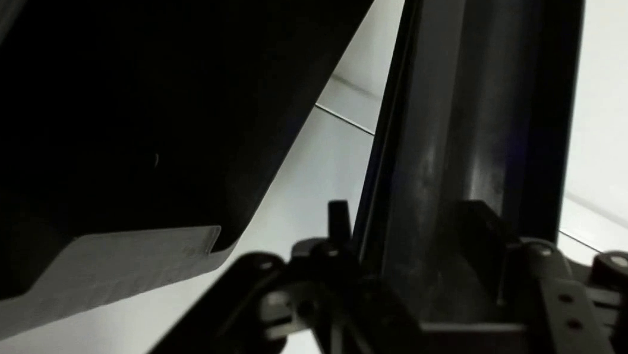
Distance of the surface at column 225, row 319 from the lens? That's 9.6 cm.
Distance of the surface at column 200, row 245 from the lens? That's 48.4 cm.
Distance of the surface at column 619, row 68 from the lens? That's 61.0 cm.
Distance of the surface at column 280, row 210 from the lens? That's 71.7 cm.
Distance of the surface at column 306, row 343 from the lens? That's 69.6 cm.
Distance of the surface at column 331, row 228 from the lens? That's 14.2 cm.
